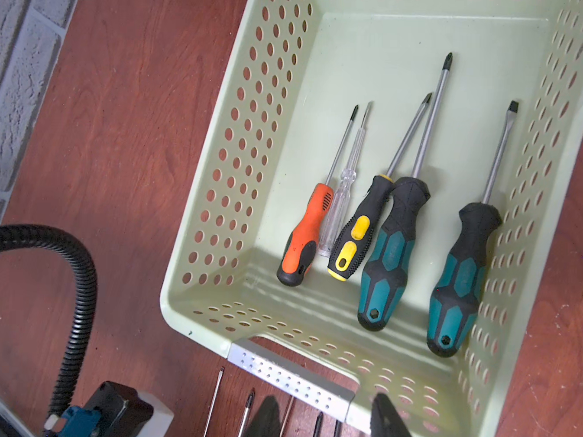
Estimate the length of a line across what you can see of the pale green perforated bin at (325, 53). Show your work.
Real span ≈ 21.3 cm
Edges: (207, 135), (552, 238)
Span in pixels = √((552 − 207)² + (238 − 135)²) = 360 px
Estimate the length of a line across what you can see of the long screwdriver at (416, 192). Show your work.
Real span ≈ 2.6 cm
Edges: (394, 187), (429, 196)
Span in pixels = √((429 − 394)² + (196 − 187)²) = 36 px
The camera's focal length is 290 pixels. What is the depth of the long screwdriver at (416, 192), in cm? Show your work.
Distance from the camera = focal length × real span ÷ span in pixels = 290 × 2.6 ÷ 36 = 20.9 cm
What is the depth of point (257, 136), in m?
0.24
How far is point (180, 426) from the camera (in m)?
0.28
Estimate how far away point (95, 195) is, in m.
0.36
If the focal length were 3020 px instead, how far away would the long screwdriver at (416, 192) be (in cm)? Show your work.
Distance from the camera = focal length × real span ÷ span in pixels = 3020 × 2.6 ÷ 36 = 218.1 cm
